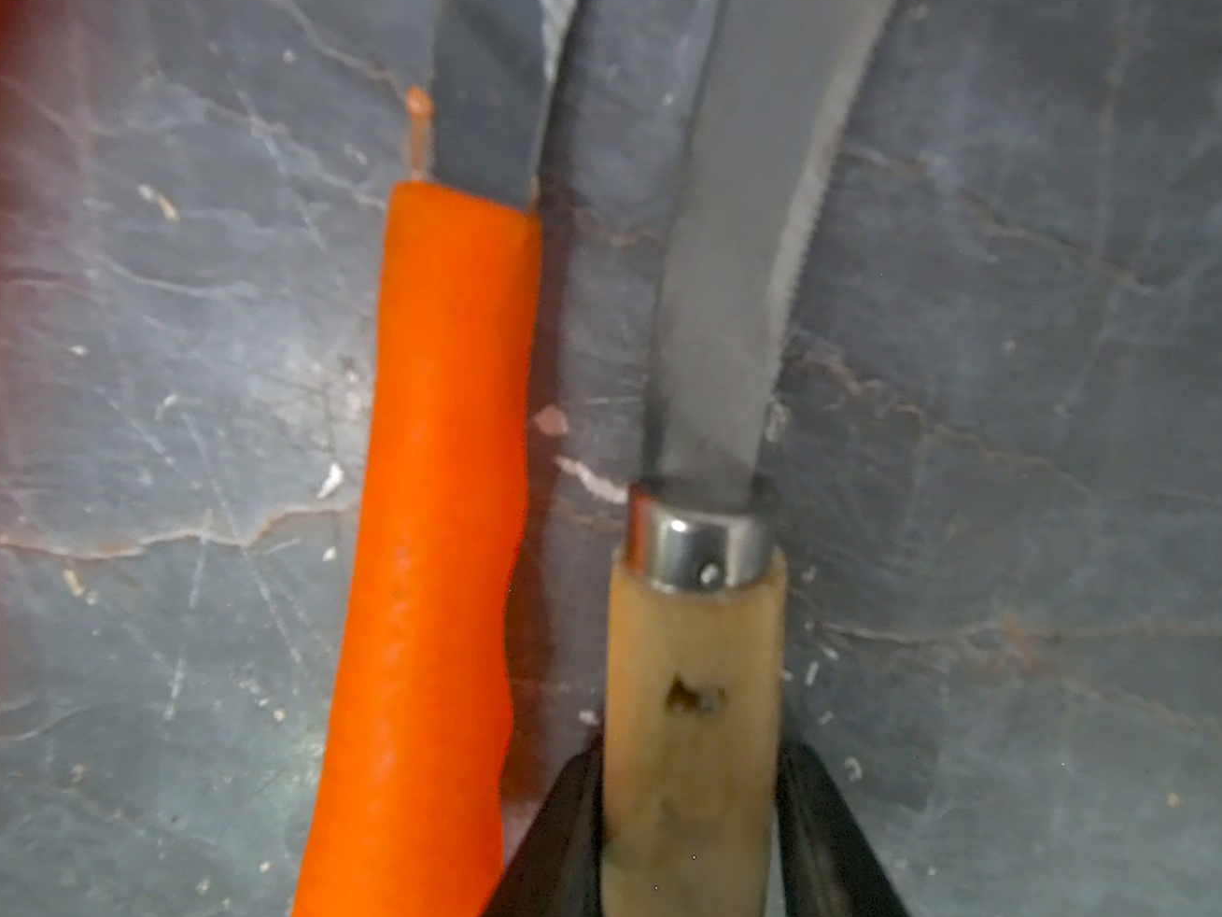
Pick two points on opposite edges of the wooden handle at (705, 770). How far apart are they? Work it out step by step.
True span ≈ 2.0 cm
Endpoints: (604, 767), (775, 773)
Span in the image = √((775 − 604)² + (773 − 767)²) = 171 px
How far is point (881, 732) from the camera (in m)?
0.093
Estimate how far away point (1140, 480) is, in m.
0.080
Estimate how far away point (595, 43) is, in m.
0.066
